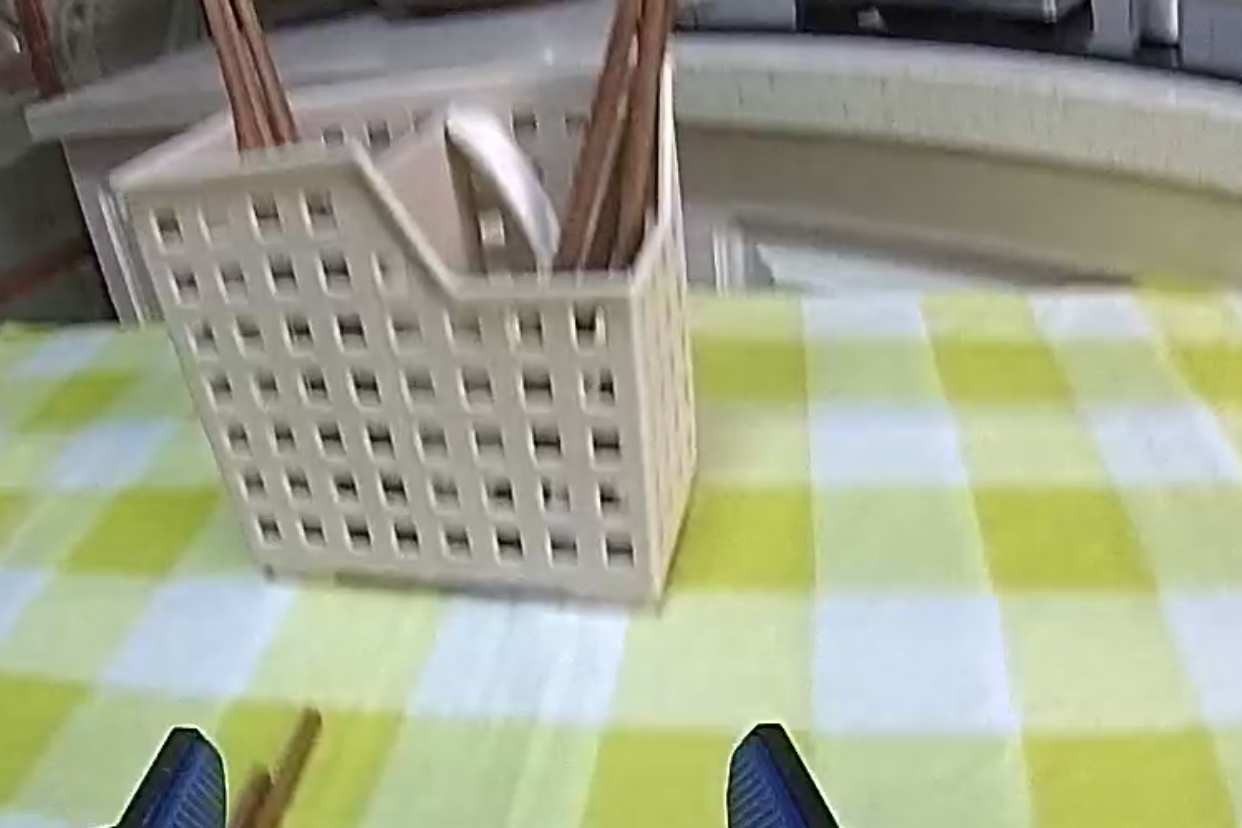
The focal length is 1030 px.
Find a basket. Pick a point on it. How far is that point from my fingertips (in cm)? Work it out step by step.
Where the fingertips would meet: pixel (482, 782), depth: about 12.9 cm
Basket: pixel (426, 417), depth: about 28.5 cm
Ahead = object depth - fingertip depth = 28.5 - 12.9 = 15.6 cm
Right of the fingertips: about -1.4 cm
Down from the fingertips: about -6.0 cm
Straight-line distance = sqrt(ahead^2 + right^2 + down^2) = sqrt(15.6^2 + (-1.4)^2 + (-6.0)^2) = 16.8 cm
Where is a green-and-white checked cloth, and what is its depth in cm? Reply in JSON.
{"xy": [1116, 604], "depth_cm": 26.4}
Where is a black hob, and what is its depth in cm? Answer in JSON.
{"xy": [1217, 50], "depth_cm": 44.5}
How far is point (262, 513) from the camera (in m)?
0.333
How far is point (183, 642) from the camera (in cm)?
33.3
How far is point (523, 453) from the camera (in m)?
0.283
